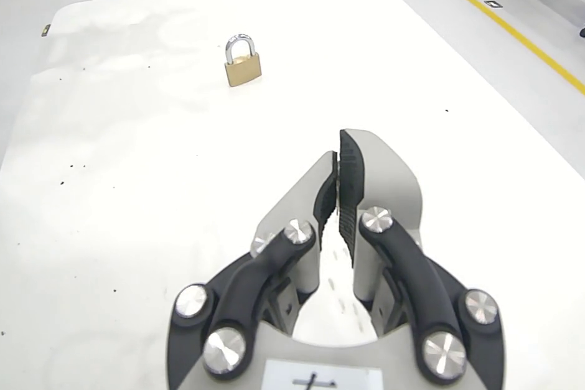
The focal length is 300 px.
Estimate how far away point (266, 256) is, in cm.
7.8
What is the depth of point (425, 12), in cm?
211.6
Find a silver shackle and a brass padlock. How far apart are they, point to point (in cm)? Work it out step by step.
Silver shackle: at (237, 38), depth ≈ 35.8 cm
Brass padlock: at (240, 69), depth ≈ 36.7 cm
Offset across the image ≈ 3.7 cm
Depth offset = 36.7 − 35.8 = 0.9 cm
Straight-line distance = √(offset across the image² + depth offset²) = √(3.7² + 0.9²) = 3.8 cm
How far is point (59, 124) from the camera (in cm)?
32.7
